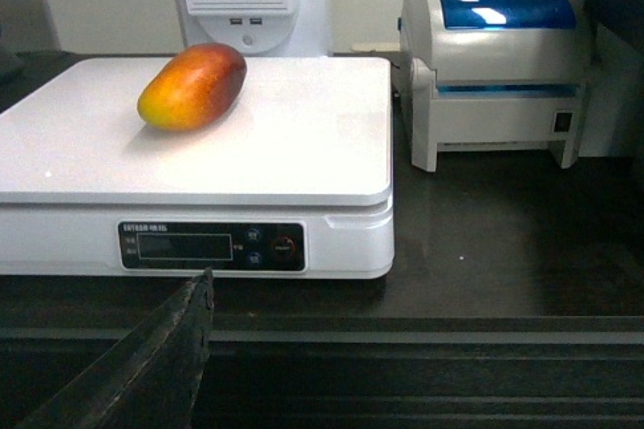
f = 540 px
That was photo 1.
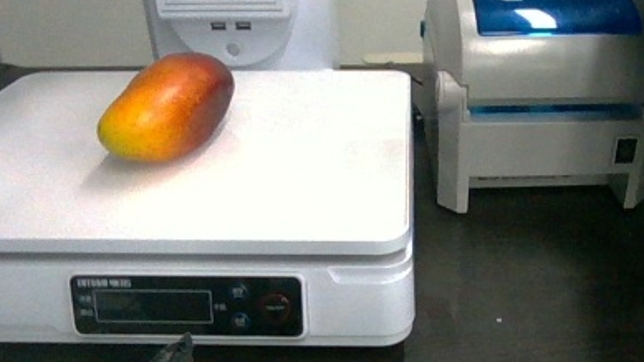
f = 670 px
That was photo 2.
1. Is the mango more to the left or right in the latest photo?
left
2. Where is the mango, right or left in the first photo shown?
left
